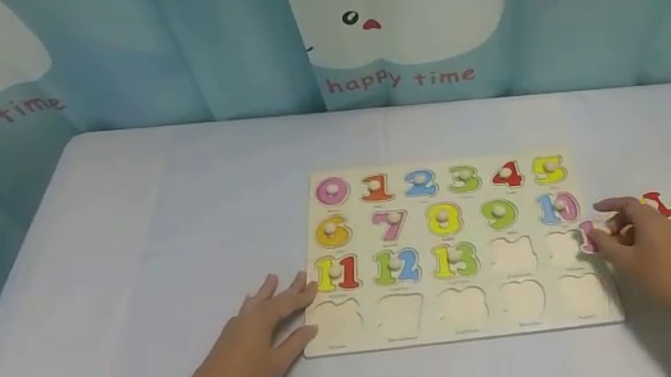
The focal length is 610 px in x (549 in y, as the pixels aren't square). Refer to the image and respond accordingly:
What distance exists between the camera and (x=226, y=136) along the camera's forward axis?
0.759 metres

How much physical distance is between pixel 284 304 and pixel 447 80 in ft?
1.105

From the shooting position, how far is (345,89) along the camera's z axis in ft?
2.352

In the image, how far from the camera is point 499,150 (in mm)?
685

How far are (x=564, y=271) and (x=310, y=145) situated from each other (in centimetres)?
32.6

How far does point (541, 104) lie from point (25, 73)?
0.586 m

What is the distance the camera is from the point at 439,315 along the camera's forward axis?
0.584 m

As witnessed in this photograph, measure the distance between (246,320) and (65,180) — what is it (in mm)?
330

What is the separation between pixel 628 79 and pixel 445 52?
24.7 centimetres

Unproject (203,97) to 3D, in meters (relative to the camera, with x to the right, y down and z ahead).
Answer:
(-0.154, -0.120, 0.739)

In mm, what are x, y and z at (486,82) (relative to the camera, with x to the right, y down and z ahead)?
(184, -144, 719)

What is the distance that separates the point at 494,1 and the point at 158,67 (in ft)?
1.246

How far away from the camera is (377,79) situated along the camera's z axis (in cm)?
70.5

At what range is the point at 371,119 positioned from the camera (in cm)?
74.7

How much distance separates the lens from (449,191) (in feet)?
2.168

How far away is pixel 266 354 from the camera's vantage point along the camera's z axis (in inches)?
21.55

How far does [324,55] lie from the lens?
2.147 ft

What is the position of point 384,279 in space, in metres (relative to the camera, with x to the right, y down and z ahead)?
(0.049, 0.097, 0.616)
